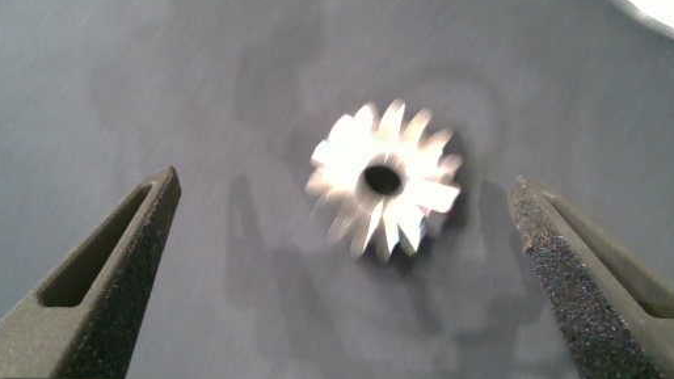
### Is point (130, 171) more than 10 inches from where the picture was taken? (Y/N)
N.

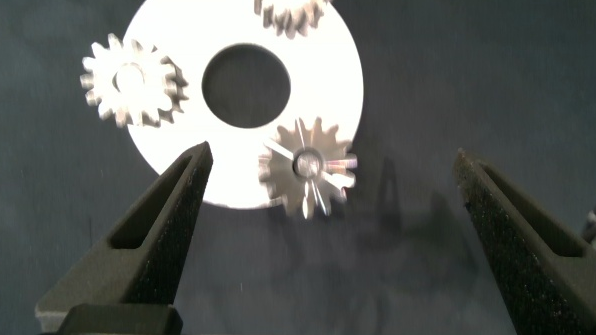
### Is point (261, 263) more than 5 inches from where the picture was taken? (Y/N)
Y.

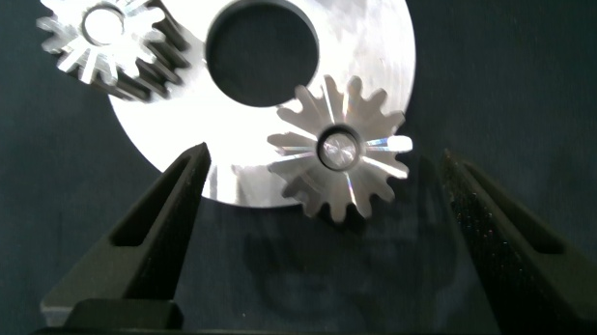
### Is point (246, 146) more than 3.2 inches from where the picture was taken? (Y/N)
Y.

